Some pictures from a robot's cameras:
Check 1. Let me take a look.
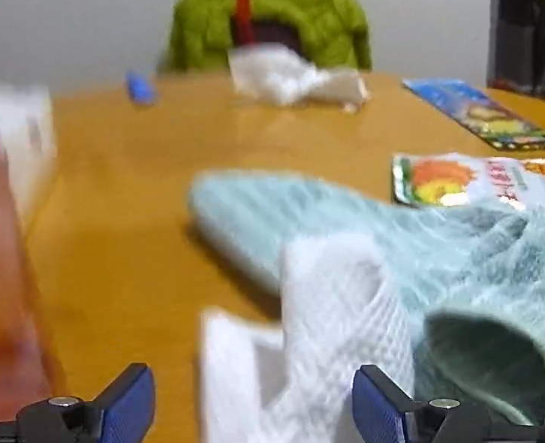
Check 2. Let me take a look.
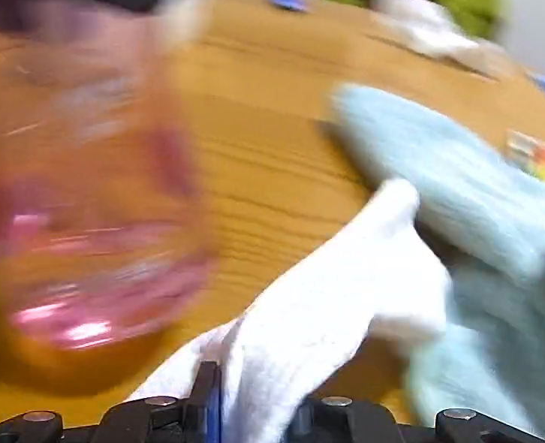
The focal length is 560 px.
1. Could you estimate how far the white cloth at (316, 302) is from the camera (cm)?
14.0
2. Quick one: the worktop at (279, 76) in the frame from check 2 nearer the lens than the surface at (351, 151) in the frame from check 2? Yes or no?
No.
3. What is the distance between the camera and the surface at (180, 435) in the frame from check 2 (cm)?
8.9
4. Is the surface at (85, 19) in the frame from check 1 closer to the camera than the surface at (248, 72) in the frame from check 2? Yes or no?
No.
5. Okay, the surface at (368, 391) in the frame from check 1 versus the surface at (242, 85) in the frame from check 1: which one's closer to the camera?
surface at (368, 391) in the frame from check 1
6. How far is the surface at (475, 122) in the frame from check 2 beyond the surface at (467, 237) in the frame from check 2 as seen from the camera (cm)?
22.3
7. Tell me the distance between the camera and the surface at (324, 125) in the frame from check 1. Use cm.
54.6
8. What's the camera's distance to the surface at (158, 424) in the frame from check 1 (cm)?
21.4
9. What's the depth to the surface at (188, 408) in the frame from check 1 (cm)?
22.3
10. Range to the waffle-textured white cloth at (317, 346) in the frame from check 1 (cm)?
15.9
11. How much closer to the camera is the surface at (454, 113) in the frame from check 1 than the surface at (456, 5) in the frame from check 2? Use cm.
80.8
